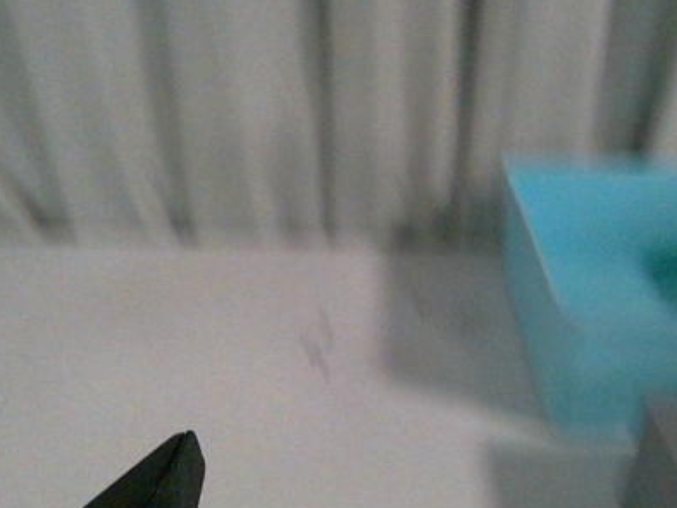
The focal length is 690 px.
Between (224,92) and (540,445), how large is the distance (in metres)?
0.380

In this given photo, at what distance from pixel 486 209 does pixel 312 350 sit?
0.740 ft

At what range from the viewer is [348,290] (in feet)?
1.961

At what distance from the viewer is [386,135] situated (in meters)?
0.611

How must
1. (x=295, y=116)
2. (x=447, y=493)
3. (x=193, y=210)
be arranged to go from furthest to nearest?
(x=193, y=210), (x=295, y=116), (x=447, y=493)

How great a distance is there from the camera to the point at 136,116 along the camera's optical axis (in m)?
0.618

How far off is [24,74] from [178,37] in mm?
144

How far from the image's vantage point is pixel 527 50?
1.802 ft

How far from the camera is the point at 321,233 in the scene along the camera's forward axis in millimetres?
680

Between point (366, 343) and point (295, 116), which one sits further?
point (295, 116)

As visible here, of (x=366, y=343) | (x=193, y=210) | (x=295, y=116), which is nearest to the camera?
(x=366, y=343)

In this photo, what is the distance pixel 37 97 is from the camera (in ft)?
1.992

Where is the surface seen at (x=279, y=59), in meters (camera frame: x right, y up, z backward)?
(-0.047, 0.158, -0.579)

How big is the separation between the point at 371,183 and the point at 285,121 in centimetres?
9.6

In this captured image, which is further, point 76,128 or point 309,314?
point 76,128

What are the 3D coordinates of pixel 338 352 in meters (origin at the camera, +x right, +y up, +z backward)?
(0.001, -0.076, -0.528)

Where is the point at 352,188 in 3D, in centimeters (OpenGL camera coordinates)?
(1.4, 6.0, -64.9)

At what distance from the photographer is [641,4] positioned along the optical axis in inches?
21.60

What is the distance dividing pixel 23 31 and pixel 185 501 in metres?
0.569

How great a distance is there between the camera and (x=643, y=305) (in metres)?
0.567

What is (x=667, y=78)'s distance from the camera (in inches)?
22.41

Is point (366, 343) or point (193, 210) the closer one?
point (366, 343)

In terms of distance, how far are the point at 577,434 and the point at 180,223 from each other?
1.404 ft
